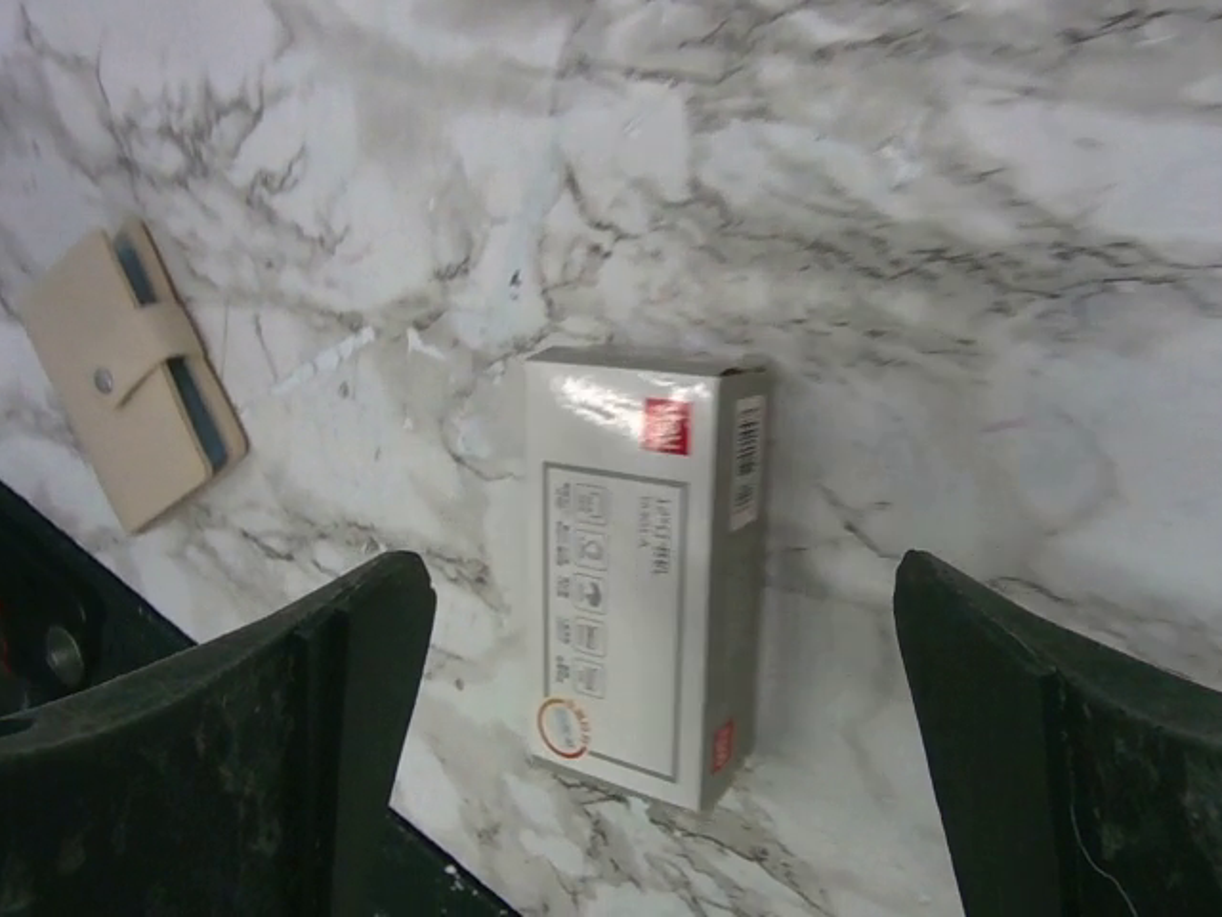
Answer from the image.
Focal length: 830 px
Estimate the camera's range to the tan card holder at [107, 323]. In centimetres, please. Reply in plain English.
The tan card holder at [107, 323] appears at a camera distance of 31.0 centimetres.
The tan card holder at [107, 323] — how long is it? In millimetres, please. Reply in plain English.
From one end to the other, the tan card holder at [107, 323] is roughly 104 millimetres.
